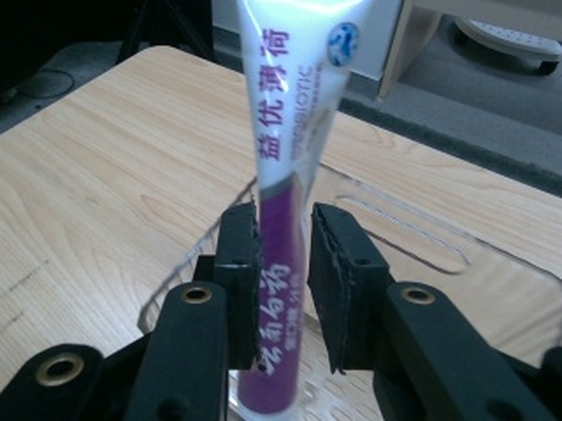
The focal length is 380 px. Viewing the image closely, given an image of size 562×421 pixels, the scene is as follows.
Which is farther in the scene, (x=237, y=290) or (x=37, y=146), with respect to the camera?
(x=37, y=146)

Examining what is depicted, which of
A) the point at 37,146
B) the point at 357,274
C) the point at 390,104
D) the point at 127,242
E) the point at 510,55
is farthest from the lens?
the point at 510,55

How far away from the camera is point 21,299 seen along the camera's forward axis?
9.04 inches

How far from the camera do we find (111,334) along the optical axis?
219mm

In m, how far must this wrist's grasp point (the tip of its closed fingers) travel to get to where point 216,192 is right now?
0.191

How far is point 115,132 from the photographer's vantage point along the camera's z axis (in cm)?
33.5

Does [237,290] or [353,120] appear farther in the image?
[353,120]

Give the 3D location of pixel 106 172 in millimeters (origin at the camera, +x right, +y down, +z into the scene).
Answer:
(-144, -31, 303)

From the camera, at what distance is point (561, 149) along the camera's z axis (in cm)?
126.4

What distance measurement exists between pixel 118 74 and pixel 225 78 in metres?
0.115

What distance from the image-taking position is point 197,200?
0.289 meters

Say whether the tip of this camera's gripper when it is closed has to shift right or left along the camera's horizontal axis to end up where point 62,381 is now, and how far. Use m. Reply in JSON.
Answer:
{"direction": "left", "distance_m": 0.031}

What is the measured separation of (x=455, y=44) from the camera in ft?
5.426

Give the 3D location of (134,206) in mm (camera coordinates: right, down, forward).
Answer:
(-112, -3, 283)

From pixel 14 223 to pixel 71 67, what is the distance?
1445 mm

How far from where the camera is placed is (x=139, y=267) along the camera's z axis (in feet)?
0.816

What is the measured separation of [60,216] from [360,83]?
1298 mm

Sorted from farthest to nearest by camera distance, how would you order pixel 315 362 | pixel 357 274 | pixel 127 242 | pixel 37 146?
pixel 37 146 > pixel 127 242 > pixel 315 362 > pixel 357 274

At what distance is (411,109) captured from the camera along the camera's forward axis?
4.483 ft

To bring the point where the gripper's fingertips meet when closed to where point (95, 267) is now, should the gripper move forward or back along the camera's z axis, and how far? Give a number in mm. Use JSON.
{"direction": "forward", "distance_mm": 134}

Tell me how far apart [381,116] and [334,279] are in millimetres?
1345

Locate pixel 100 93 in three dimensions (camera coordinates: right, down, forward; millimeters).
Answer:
(-182, -118, 371)

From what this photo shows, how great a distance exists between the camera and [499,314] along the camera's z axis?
245mm

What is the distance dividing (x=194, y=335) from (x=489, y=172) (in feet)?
1.079

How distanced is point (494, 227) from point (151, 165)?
268 mm

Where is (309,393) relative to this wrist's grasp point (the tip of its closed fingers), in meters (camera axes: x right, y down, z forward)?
(0.016, 0.092, 0.093)

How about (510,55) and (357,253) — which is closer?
(357,253)
